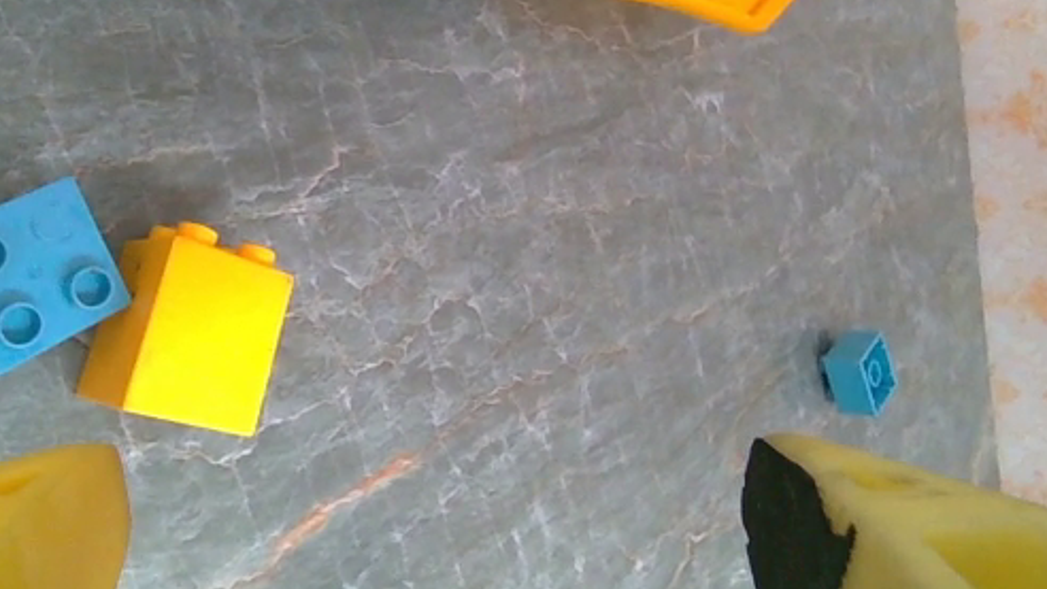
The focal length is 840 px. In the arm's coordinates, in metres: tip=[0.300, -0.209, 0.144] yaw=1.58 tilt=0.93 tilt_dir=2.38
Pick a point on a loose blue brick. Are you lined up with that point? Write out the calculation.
Loose blue brick: at (28, 271)
Spot straight below the gripper: (45, 398)
Offset right in the picture ≈ -0.011 m
Offset up in the picture ≈ 0.028 m
Picture right, in the arm's axes = (cos(yaw), sin(yaw)) = (cos(1.58), sin(1.58)) = (-0.009, 1.000)
Picture up, in the arm's axes = (-sin(yaw), cos(yaw)) = (-1.000, -0.009)
Move = offset right × picture right + offset up × picture up = -0.011 × (-0.009, 1.000) + 0.028 × (-1.000, -0.009) = (-0.028, -0.011) m
New position = tip + move = (0.300, -0.209) + (-0.028, -0.011) = (0.272, -0.220) m
Length of the move = √((-0.028)² + (-0.011)²) = 0.030 m
Lined up (within 0.02 m)? 0.030 ≥ 0.02, so no
